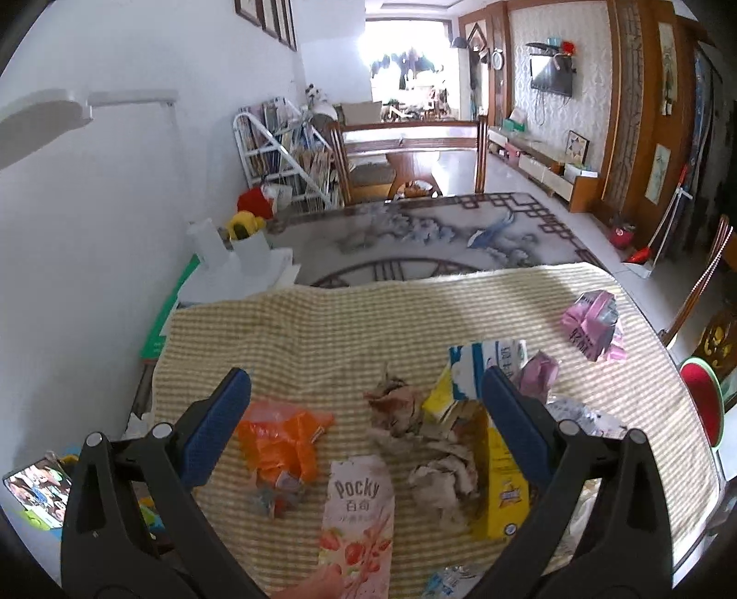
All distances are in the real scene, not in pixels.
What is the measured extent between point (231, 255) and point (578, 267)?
0.667 meters

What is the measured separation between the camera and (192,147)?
0.588m

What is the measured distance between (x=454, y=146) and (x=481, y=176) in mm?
107

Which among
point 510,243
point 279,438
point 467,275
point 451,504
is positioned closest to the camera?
point 451,504

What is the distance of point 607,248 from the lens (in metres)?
1.646

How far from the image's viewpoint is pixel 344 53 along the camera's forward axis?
2571 mm

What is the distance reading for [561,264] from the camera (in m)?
0.446

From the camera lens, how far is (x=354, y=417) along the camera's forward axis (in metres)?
0.292

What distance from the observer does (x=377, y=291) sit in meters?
0.438

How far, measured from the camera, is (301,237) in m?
0.598

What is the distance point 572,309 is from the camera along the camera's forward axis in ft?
0.967

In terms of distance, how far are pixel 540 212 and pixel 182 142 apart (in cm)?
92.0

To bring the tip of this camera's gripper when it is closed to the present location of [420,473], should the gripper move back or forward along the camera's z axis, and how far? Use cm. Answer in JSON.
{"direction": "forward", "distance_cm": 7.0}

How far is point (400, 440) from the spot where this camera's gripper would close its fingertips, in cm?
14.8

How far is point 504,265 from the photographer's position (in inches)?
18.07

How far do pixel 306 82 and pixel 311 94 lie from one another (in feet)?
0.587

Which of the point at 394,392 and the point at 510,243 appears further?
the point at 510,243

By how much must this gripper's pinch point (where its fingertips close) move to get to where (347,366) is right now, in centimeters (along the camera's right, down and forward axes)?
(-2.4, 6.1, 21.2)

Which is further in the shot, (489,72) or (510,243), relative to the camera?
(489,72)

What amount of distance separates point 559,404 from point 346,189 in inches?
25.67

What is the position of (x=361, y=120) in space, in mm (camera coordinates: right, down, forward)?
(-57, -1940, 2867)

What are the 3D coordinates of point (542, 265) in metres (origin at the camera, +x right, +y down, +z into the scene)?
(0.322, -0.043, 0.449)

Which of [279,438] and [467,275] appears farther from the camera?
[467,275]

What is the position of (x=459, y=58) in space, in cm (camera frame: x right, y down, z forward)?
(156.2, -388.5, 341.3)

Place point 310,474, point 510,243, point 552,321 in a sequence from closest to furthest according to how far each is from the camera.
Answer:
point 310,474
point 552,321
point 510,243

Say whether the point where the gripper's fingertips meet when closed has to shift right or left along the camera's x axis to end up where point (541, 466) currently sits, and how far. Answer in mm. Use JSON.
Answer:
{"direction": "right", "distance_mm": 49}

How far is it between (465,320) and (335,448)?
0.240 m
